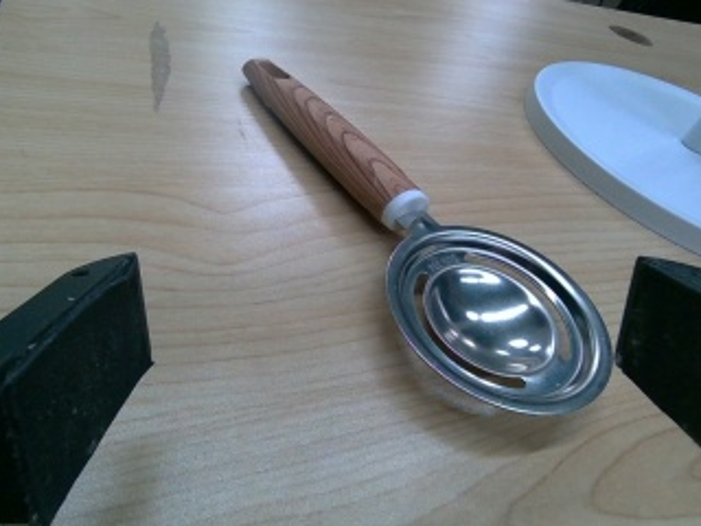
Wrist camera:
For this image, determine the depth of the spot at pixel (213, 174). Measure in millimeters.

about 181 mm

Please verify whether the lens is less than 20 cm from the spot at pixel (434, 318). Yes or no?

yes

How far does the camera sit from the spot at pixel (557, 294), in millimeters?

about 163 mm

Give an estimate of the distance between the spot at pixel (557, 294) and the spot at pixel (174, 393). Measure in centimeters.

about 12.5 cm

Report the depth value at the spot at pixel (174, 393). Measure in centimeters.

about 11.9 cm

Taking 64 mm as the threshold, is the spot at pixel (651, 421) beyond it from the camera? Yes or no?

yes

